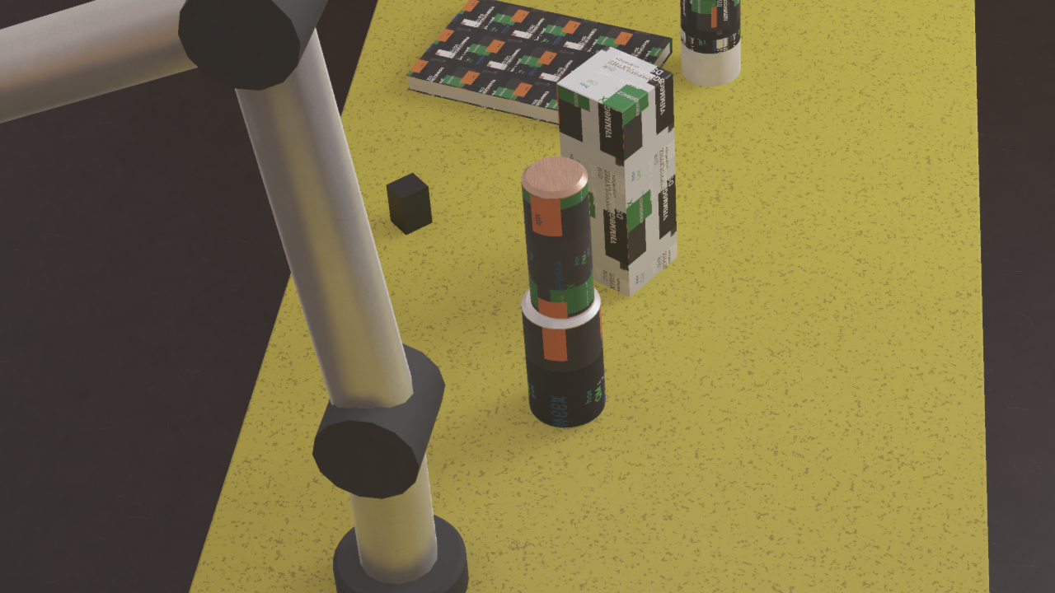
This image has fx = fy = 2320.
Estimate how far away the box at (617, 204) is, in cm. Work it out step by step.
Physical size ≈ 22.6 cm
Edges: (613, 48), (620, 291)
Apparent size = √((620 − 613)² + (291 − 48)²) = 243 px
Depth = focal length × physical size / apparent size = 2320 × 22.6 / 243 = 215.8 cm
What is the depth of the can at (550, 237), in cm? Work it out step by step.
Physical size ≈ 5.1 cm
Edges: (526, 239), (590, 236)
Apparent size = √((590 − 526)² + (239 − 236)²) = 64 px
Depth = focal length × physical size / apparent size = 2320 × 5.1 / 64 = 184.9 cm
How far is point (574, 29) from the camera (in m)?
2.402
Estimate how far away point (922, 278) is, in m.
2.100
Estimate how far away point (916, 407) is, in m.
1.974
